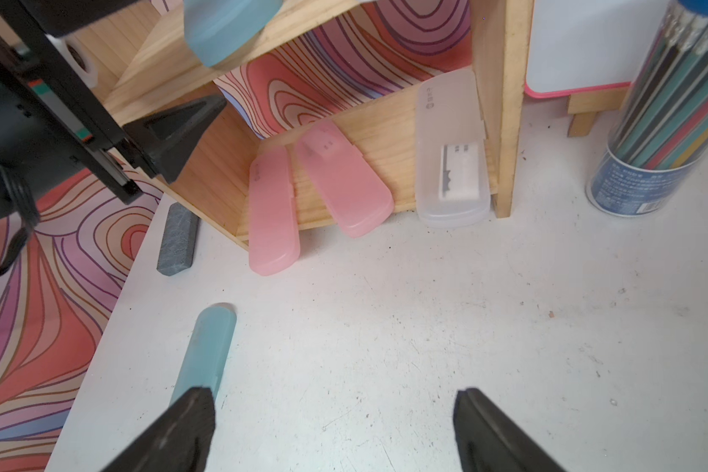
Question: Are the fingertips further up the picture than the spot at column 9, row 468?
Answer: yes

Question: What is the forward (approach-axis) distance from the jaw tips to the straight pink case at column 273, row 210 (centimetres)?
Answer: 33.6 centimetres

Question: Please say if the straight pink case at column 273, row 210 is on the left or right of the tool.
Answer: left

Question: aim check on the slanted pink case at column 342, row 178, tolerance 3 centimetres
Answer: yes

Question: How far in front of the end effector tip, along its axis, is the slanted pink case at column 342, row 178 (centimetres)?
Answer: 32.2 centimetres

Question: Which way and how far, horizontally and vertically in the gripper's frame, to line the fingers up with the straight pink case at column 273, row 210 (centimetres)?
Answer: 10.1 centimetres to the left / 6.1 centimetres down

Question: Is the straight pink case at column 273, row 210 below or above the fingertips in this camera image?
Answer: above

